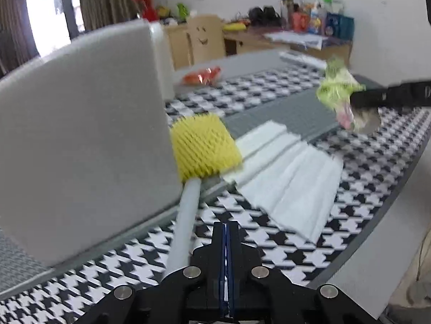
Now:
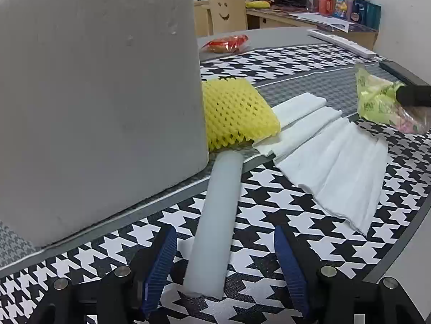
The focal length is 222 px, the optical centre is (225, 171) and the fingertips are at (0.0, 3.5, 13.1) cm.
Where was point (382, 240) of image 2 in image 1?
[332, 247]
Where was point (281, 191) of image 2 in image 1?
[242, 211]
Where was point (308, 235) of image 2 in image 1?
[263, 246]
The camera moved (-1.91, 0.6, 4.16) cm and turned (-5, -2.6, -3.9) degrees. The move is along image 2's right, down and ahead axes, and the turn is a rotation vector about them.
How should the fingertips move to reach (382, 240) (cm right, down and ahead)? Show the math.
In image 1: (332, 247)
Lens distortion: too large to triangulate
Depth by eye ≈ 12.5 cm
Right of the camera ≈ 11.4 cm
Down from the camera ≈ 5.0 cm
Offset = (right, down, depth) - fingertips = (11.4, 5.0, 12.5) - (0.0, 3.5, 13.1) = (11.4, 1.5, -0.6) cm
If I closed now, would that point be between the fingertips? no
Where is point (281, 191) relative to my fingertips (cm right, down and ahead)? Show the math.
In image 1: (242, 211)
Lens distortion: small
Corrected for the turn = (242, 211) rotated by (5, 2.6, 3.9) degrees = (250, 193)
Disparity in x = 250 - 281 = -31 px
Pixels from centre = 250 - 225 = 25 px
Depth = (focal length * move right - pixels from centre * move ahead) / disparity = (222 * (-1.91) - 25 * 4.16) / (-31) = (-424.02 - 104) / (-31) = -528.02 / (-31) = 17.0 cm
Right of the camera = (x - centre x) * depth / focal length = (281 - 225) * 17.0 / 222 = 4.3 cm
Down from the camera = (y - centre y) * depth / focal length = (191 - 171) * 17.0 / 222 = 1.5 cm
Offset = (right, down, depth) - fingertips = (4.3, 1.5, 17.0) - (0.0, 3.5, 13.1) = (4.3, -2.0, 3.9) cm
If I closed now, would that point be between the fingertips? no
